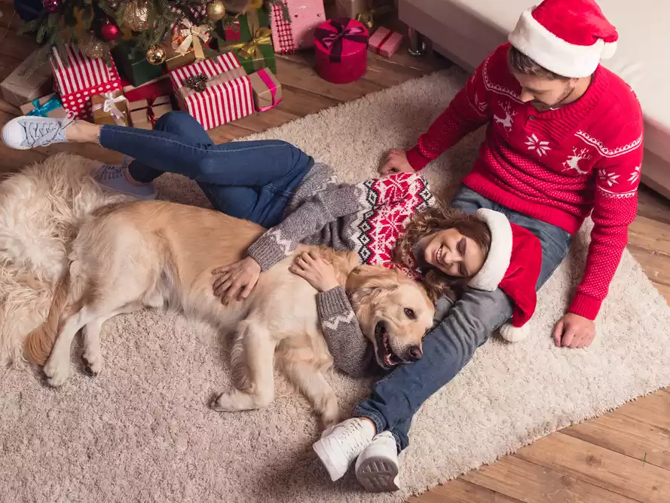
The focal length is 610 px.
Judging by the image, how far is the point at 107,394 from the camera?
7.34 feet

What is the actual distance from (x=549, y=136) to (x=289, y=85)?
4.80 ft

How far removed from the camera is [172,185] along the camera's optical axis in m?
2.74

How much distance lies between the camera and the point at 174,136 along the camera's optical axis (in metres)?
2.22

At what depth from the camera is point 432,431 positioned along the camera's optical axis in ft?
7.24

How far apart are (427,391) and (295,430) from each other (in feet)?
1.62

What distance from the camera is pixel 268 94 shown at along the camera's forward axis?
2.99m

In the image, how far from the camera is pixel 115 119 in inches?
112

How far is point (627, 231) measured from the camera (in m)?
2.58

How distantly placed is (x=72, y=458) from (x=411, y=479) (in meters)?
1.17

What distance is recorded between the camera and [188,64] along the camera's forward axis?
2.98 meters

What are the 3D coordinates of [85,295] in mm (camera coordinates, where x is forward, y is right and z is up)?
(2258, -920, -164)

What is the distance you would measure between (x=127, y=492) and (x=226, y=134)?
1.68m

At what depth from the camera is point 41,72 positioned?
3.01 m

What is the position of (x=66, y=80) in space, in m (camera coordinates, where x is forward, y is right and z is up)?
(2.83, -1.24, 0.79)

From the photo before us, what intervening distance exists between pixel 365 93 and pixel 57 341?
1.90 m

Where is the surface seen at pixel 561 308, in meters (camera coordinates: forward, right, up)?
(2.51, 0.93, -0.24)

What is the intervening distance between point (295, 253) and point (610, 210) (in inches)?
47.3

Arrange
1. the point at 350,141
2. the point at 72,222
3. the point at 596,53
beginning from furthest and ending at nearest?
the point at 350,141 → the point at 72,222 → the point at 596,53

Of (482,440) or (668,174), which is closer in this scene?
(482,440)

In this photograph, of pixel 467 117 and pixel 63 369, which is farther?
pixel 467 117

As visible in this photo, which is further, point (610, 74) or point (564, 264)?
point (564, 264)

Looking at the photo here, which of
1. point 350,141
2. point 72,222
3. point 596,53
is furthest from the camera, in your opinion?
point 350,141
